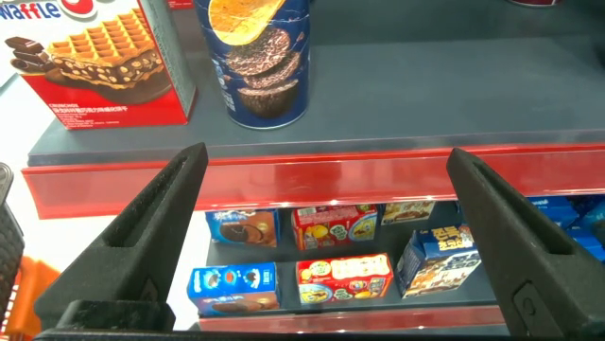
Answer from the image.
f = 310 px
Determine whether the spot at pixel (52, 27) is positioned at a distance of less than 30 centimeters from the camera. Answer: Yep.
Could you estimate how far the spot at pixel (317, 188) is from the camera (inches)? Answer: 8.7 inches.
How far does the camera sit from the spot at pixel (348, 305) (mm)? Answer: 518 millimeters.
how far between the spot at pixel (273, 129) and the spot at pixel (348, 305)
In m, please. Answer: 0.391 meters.
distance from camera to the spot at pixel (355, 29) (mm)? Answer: 321 millimeters.
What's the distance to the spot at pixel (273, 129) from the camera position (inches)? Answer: 9.3 inches.
